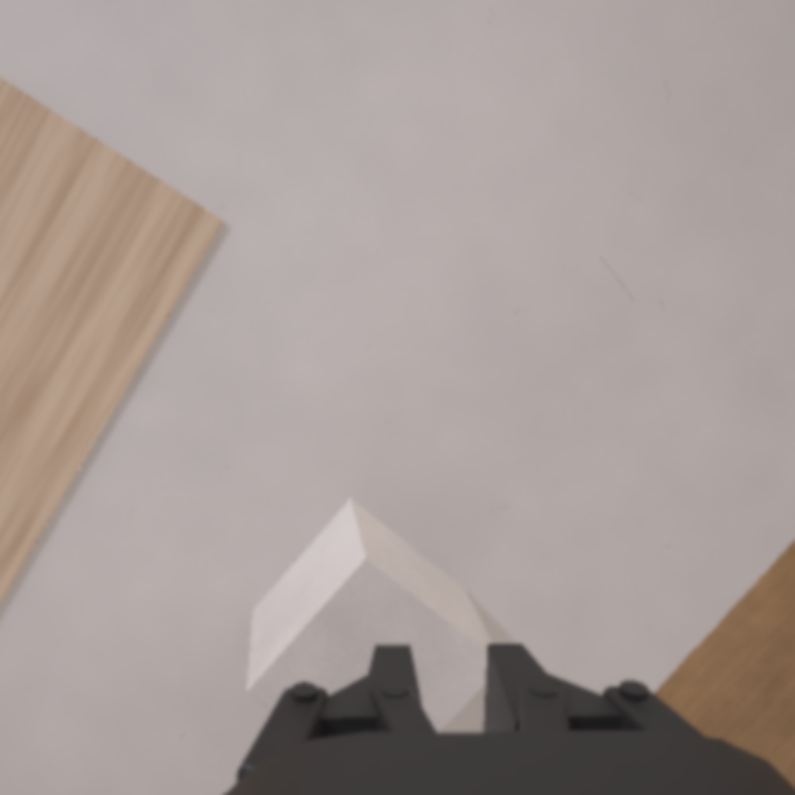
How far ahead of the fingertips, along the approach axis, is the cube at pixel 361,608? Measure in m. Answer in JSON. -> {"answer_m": 0.025}
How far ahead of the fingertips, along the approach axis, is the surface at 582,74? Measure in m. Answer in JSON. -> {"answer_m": 0.069}
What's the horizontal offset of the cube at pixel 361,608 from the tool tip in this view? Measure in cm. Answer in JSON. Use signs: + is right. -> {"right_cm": -1.6}
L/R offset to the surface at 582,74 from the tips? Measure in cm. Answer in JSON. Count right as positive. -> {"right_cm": 3.7}
